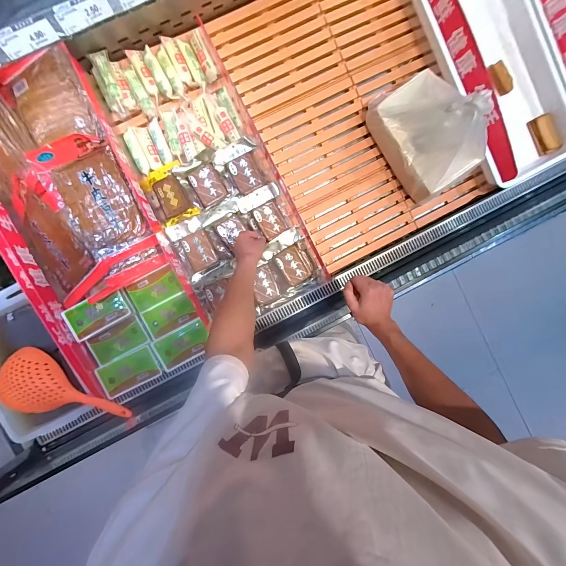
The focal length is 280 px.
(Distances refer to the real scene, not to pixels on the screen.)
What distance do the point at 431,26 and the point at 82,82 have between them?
0.942m

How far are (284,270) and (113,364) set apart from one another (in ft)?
1.660

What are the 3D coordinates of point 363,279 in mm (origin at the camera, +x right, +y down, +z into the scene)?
(172, -6, 585)

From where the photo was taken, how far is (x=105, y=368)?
0.705 m

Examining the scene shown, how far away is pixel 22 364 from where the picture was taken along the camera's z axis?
665 mm

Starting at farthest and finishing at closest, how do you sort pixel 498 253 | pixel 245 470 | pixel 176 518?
1. pixel 498 253
2. pixel 245 470
3. pixel 176 518

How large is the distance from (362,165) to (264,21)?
501 mm

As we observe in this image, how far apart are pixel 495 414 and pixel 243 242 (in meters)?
1.932

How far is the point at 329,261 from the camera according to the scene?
33.97 inches

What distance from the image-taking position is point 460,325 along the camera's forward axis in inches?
64.81

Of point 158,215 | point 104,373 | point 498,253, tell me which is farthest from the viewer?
point 498,253

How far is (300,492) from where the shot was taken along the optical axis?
19.4cm

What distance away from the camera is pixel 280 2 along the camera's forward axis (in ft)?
2.643

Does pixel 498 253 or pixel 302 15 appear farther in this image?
pixel 498 253

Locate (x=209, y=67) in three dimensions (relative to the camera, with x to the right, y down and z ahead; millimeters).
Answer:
(-203, -598, 765)

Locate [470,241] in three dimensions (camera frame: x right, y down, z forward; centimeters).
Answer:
(54.3, -11.9, 79.7)

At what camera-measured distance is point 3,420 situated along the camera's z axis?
703 mm

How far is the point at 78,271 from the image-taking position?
27.49 inches

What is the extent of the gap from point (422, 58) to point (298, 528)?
115.1cm

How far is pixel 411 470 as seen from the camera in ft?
0.704

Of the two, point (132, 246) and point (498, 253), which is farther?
point (498, 253)

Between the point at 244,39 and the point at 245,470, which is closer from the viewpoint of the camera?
the point at 245,470

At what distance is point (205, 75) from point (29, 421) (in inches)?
40.80
